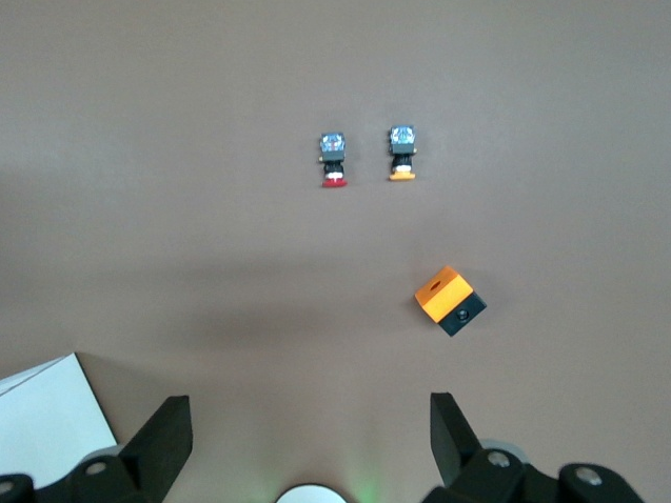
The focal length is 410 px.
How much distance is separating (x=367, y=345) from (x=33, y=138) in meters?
0.632

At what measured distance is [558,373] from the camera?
677 mm

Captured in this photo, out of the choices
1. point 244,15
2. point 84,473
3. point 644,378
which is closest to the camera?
point 84,473

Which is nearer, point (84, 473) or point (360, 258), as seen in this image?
point (84, 473)

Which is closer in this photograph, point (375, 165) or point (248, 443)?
point (375, 165)

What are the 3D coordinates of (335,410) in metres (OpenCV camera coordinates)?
(0.000, 0.275, 0.699)

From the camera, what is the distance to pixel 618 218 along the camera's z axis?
0.637m

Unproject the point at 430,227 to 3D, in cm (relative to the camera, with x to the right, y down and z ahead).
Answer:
(15.1, -3.8, 64.8)

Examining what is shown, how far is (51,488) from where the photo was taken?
0.351ft

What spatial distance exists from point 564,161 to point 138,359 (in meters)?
0.767

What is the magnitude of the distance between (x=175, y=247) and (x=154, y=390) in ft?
0.841

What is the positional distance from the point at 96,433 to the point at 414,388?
537 mm

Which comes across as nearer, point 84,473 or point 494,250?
point 84,473

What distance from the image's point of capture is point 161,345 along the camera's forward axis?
69.0 cm

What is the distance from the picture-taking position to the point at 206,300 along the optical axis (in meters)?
0.676

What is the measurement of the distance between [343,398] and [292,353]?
0.119 meters

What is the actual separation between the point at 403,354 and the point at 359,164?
0.320 m

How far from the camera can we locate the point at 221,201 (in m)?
0.651

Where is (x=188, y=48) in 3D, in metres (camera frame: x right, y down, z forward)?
(-0.224, -0.309, 0.618)

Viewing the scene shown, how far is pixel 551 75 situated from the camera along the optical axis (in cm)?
60.8

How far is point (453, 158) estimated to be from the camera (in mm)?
631

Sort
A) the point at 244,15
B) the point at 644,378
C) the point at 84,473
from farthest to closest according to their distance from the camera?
the point at 644,378 > the point at 244,15 > the point at 84,473

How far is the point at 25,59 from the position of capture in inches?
24.70
